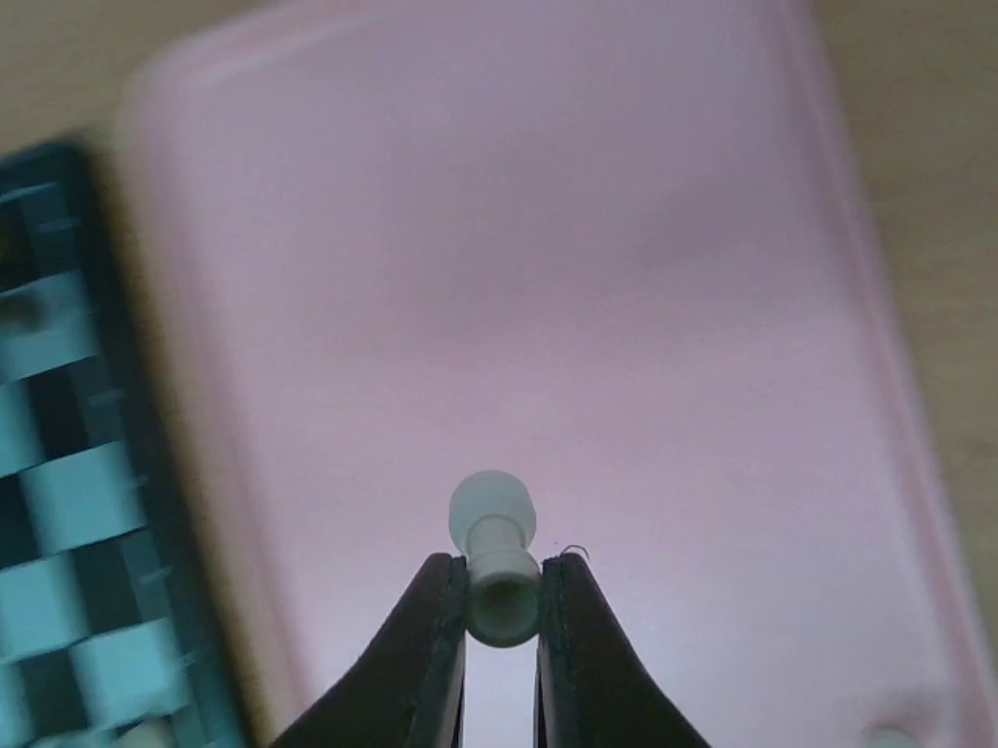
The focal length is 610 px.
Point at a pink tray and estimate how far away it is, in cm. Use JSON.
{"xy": [552, 242], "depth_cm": 20.5}
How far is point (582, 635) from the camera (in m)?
0.065
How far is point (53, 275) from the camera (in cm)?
21.6
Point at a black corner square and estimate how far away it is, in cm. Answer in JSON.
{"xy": [19, 544], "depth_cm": 21.9}
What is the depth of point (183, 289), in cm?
22.4
